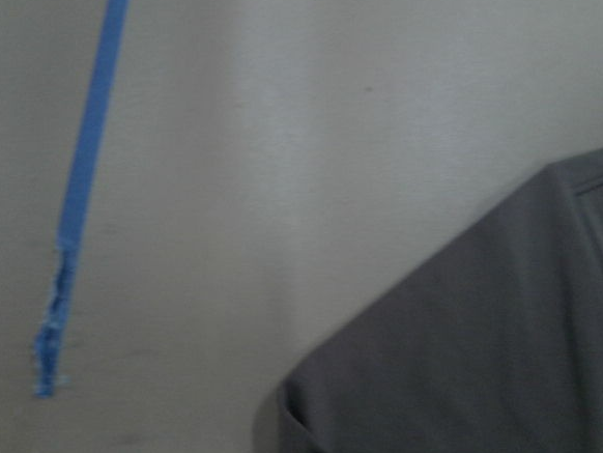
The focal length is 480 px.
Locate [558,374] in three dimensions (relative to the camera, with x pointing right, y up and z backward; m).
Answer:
(0.112, -0.065, -0.211)

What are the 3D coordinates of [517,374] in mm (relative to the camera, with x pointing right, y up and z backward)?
(93, -64, -209)

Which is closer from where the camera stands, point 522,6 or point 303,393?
point 303,393

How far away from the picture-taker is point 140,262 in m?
0.199

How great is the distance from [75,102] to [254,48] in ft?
0.289

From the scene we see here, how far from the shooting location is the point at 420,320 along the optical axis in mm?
211

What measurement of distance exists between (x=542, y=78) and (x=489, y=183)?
0.074m

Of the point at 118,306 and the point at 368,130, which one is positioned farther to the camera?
the point at 368,130

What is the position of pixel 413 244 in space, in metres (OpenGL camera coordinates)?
(0.051, -0.008, -0.221)

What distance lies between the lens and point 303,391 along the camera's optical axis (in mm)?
191

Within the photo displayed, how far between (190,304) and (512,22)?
230 millimetres

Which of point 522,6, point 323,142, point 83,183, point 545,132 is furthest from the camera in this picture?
point 522,6

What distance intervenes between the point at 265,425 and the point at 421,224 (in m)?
0.112

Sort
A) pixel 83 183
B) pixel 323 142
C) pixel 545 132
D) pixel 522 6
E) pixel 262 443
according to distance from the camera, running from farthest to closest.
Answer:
pixel 522 6
pixel 545 132
pixel 323 142
pixel 83 183
pixel 262 443

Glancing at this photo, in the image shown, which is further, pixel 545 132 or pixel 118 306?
pixel 545 132

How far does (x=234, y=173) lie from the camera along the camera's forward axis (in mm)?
218

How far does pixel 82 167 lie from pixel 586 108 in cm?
25.5

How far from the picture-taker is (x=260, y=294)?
20.3cm

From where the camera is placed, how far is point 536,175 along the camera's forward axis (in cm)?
24.1

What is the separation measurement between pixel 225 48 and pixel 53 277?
0.133m

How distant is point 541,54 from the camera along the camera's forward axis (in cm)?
26.7

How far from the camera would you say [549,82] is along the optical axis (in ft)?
0.858

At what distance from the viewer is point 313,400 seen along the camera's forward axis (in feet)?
0.626
